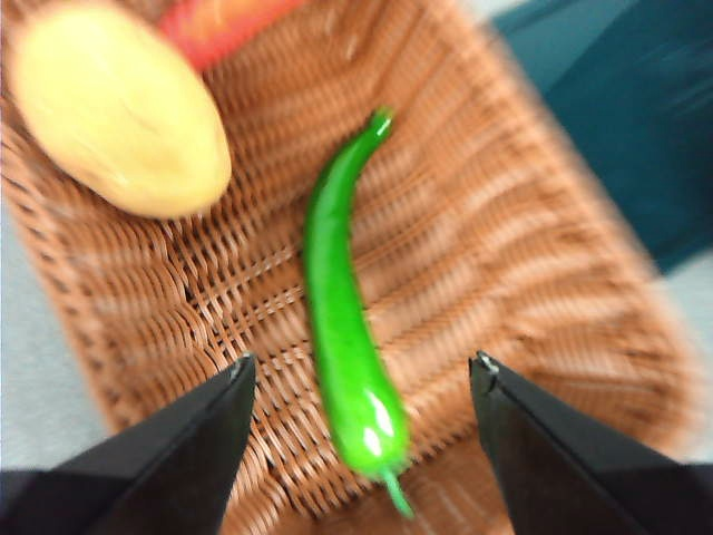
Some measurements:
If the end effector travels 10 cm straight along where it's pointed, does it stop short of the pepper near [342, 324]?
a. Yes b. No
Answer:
b
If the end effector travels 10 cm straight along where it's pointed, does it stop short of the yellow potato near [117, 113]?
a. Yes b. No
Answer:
b
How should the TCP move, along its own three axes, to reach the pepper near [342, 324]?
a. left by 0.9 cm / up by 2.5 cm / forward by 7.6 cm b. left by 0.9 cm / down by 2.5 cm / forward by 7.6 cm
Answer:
b
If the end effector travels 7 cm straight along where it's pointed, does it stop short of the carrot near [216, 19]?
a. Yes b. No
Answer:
a
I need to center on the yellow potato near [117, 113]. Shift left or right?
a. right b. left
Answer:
b
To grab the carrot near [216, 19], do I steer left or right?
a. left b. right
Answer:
a
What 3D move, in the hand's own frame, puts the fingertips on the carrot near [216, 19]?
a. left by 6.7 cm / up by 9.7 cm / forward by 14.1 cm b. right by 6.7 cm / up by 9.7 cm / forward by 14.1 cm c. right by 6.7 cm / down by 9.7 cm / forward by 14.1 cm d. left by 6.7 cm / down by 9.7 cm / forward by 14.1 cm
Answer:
a
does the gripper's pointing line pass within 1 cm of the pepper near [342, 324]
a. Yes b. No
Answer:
b
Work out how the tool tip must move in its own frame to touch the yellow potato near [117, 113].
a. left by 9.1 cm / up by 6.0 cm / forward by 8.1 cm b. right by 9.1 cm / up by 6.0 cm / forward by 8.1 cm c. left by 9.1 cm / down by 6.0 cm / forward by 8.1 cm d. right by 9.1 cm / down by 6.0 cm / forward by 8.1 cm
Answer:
a
